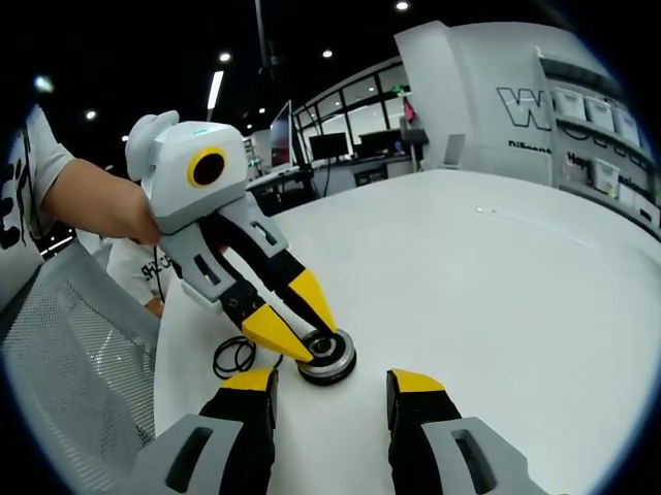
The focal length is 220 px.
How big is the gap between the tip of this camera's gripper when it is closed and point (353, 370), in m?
0.023

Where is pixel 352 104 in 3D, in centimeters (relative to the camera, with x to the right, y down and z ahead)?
(36.2, -282.9, 314.2)

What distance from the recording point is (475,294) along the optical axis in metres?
0.175

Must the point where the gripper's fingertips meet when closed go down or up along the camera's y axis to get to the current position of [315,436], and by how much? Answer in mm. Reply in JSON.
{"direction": "down", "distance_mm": 42}

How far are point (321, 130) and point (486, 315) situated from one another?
4.585m

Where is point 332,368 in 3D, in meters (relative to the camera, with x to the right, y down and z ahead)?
(0.000, 0.066, 0.125)

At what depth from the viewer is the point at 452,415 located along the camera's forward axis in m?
0.056

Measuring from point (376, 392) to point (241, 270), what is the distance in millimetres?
273

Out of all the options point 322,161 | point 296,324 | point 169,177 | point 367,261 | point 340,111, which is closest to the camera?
point 169,177

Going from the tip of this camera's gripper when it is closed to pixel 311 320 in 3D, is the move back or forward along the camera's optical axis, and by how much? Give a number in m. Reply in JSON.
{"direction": "forward", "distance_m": 0.024}

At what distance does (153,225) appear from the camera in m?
0.117

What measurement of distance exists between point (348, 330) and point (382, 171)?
7.044 feet

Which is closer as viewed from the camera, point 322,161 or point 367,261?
point 367,261

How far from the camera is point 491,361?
11.3 cm

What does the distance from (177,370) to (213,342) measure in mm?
52

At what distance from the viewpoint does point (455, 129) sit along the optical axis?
1603mm

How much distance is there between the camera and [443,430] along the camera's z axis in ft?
0.155

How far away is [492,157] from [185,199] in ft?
7.362

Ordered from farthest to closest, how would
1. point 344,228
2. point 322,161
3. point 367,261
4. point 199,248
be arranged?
point 322,161, point 344,228, point 367,261, point 199,248

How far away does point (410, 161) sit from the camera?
6.895 feet

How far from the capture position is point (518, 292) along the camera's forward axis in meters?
0.157

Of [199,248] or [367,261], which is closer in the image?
[199,248]

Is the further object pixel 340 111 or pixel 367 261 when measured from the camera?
pixel 340 111

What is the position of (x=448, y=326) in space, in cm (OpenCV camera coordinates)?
(9.4, 5.1, 15.3)

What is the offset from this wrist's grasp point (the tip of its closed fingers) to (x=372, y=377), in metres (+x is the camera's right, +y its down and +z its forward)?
(0.023, 0.016, 0.006)

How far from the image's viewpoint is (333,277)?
0.826ft

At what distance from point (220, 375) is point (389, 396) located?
5.46 inches
